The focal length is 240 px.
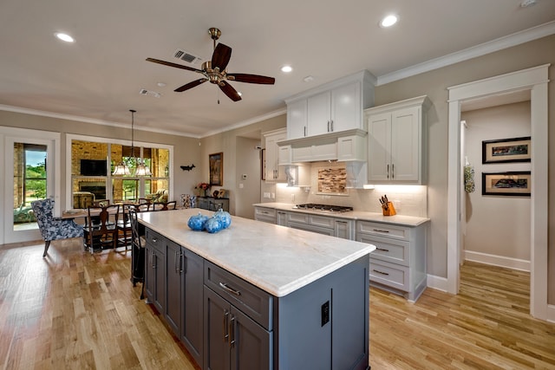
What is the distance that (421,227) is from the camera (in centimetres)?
295

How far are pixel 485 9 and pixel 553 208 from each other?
6.49 ft

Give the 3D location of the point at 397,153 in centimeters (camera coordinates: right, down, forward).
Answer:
(156, -40, 310)

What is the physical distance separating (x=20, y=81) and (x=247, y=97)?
11.3 feet

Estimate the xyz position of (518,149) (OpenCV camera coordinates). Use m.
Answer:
(3.64, -0.54, 3.61)

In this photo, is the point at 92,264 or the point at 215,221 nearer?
the point at 215,221

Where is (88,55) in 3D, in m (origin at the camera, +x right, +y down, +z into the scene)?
(-2.28, -1.55, 2.87)

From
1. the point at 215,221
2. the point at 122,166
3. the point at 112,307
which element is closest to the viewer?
the point at 215,221

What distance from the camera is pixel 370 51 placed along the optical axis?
279 centimetres

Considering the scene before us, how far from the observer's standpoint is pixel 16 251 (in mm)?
4488

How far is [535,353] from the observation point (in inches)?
75.2

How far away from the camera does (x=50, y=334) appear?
83.7 inches

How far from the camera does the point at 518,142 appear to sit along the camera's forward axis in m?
3.60

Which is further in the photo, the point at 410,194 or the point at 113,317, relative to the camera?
the point at 410,194

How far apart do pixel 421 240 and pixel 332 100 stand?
2309mm

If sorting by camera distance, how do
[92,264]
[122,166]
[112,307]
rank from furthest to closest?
[122,166] → [92,264] → [112,307]

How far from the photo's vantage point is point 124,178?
6.53m

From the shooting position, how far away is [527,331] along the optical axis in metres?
2.18

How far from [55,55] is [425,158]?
185 inches

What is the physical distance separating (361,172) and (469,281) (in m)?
2.05

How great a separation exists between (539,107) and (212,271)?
3.38 m

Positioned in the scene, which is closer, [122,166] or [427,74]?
[427,74]

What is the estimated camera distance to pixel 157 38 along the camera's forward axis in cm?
254
